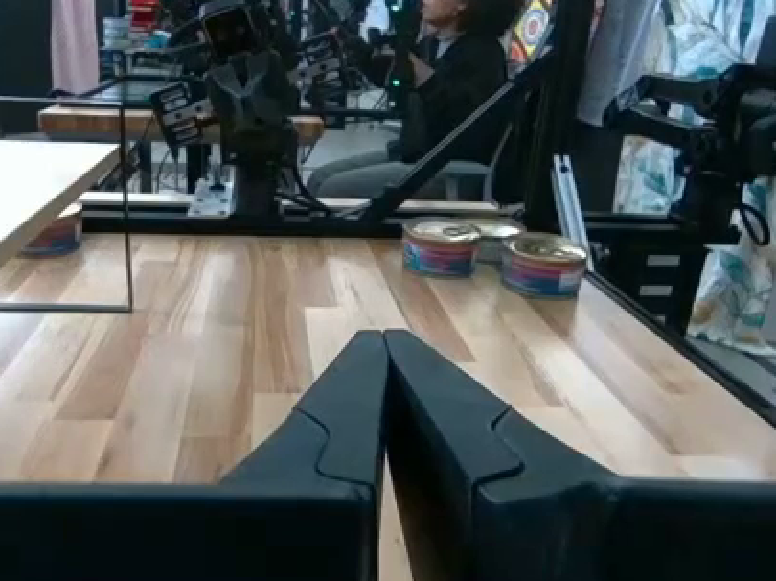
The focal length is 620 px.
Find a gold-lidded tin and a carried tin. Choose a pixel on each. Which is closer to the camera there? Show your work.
Gold-lidded tin: pixel (501, 229), depth ≈ 72.9 cm
Carried tin: pixel (543, 257), depth ≈ 61.6 cm
Compare the depths: 61.6 < 72.9
Closer to the camera: carried tin
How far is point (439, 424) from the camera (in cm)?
7.1
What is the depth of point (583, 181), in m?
3.632
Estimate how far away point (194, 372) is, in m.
0.459
